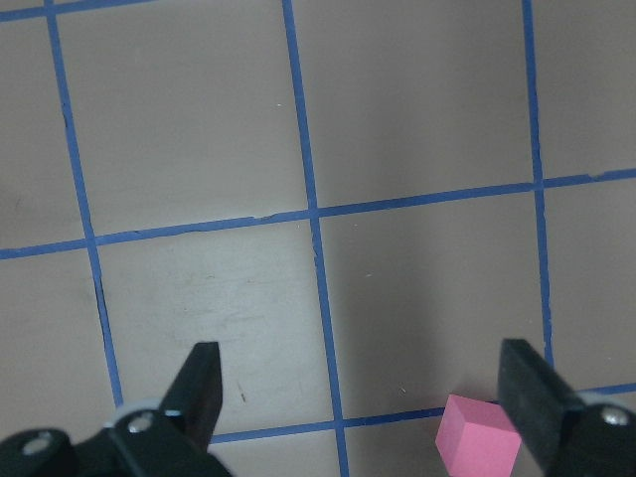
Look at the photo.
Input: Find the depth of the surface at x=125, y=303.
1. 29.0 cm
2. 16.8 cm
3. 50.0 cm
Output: 3
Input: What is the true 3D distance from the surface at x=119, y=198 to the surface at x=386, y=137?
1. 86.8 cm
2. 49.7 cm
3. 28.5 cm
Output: 3
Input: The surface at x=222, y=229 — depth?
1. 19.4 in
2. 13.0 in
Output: 1
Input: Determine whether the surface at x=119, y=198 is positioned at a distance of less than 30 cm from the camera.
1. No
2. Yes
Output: 1
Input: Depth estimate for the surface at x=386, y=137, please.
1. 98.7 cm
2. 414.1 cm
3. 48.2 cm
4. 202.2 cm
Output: 3
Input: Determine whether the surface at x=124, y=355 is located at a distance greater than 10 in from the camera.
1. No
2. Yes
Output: 2
